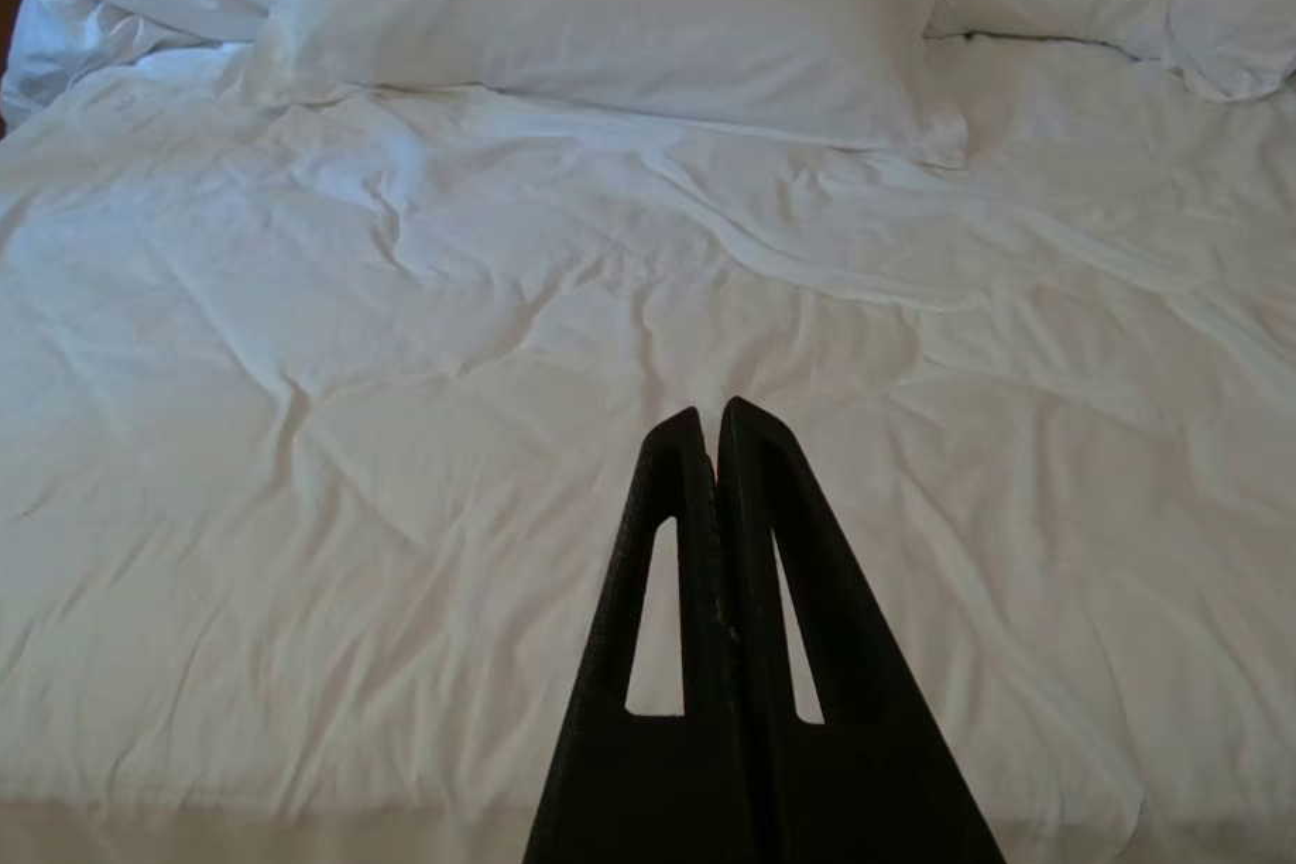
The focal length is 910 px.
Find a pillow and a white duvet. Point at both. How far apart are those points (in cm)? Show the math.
Pillow: at (758, 43), depth ≈ 92.7 cm
White duvet: at (187, 427), depth ≈ 62.7 cm
Gap in the image plane ≈ 59.9 cm
Depth gap = 92.7 − 62.7 = 30.0 cm
Total distance = √(gap in the image plane² + depth gap²) = √(59.9² + 30.0²) = 67.0 cm
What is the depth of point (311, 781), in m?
0.466
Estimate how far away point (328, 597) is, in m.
0.515
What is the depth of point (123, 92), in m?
1.077
